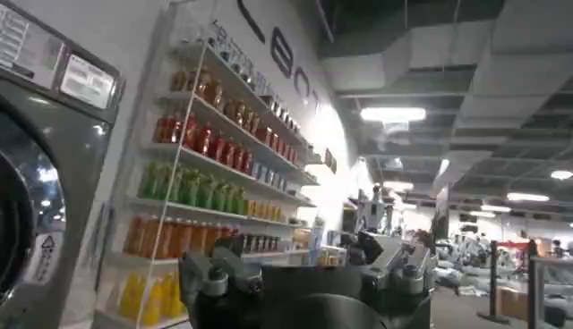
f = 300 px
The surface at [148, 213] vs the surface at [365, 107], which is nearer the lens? The surface at [148, 213].
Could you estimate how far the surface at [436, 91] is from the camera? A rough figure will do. 17 ft.
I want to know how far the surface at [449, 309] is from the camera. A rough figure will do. 13 ft.
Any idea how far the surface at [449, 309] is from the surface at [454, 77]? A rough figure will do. 13 ft.
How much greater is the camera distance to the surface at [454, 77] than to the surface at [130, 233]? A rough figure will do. 11 ft.
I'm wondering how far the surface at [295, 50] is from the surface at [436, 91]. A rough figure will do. 10 ft.
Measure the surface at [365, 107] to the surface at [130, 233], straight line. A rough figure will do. 19 ft.
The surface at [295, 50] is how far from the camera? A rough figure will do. 13 ft.
